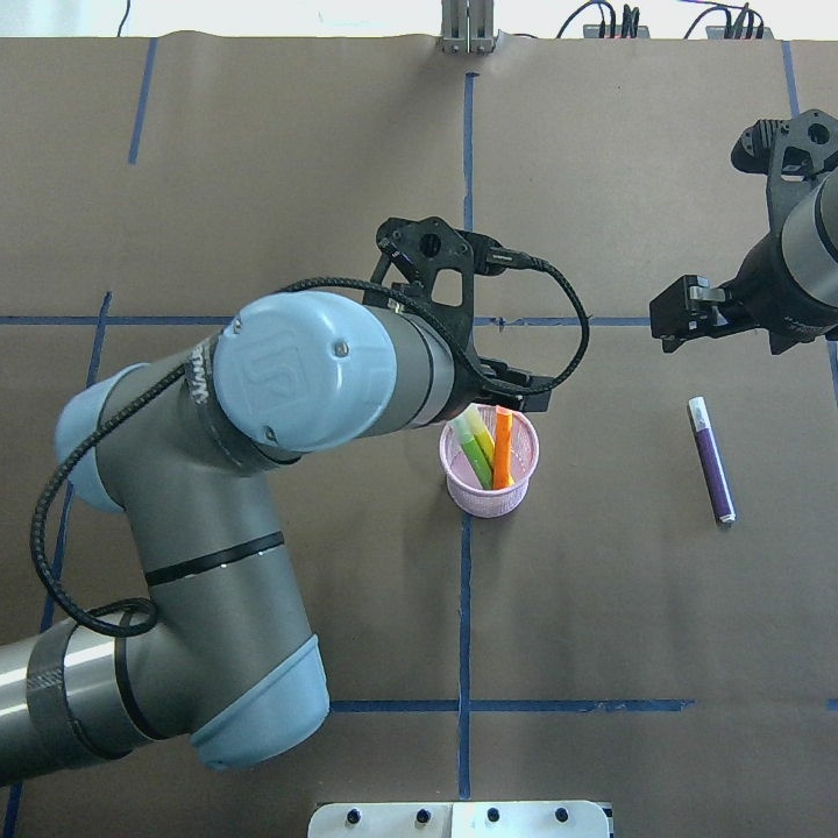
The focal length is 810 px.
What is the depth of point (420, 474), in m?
0.830
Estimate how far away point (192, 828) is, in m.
0.714
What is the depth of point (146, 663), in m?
0.418
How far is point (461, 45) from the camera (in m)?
1.016
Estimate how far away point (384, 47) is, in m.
1.028
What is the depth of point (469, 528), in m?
0.817
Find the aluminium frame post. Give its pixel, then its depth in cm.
(467, 26), 99.2 cm
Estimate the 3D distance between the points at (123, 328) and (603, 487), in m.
0.546
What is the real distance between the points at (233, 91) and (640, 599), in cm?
77.5
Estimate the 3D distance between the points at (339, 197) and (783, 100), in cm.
56.1
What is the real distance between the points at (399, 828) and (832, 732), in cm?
40.5
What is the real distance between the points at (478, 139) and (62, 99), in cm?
51.4
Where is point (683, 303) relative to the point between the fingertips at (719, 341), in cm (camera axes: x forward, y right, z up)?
-10.4, -5.4, 1.7
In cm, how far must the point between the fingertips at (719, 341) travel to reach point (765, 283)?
15.6
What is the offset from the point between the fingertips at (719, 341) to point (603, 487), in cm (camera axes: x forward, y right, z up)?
16.8, -7.1, -13.2
